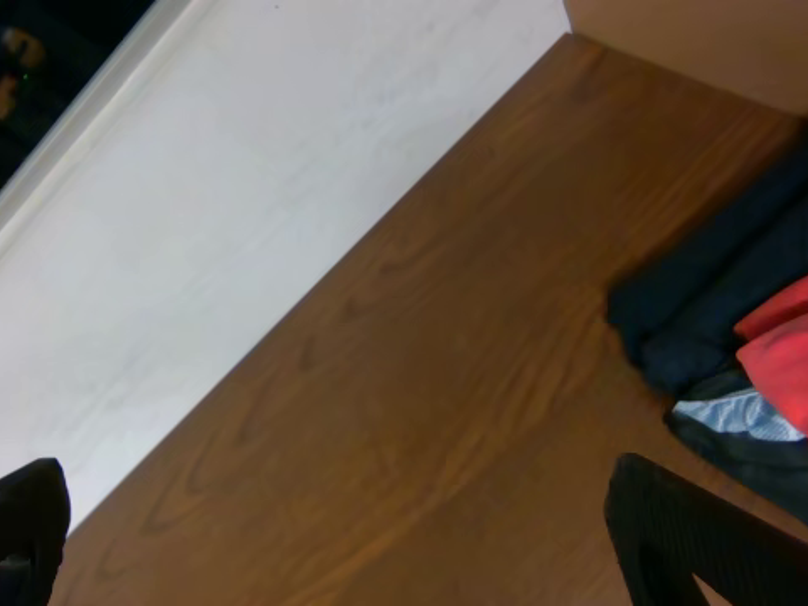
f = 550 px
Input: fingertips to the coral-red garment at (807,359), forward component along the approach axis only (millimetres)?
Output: 225
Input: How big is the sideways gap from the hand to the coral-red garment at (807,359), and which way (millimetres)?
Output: right: 297
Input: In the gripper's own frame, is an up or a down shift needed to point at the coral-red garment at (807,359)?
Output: down
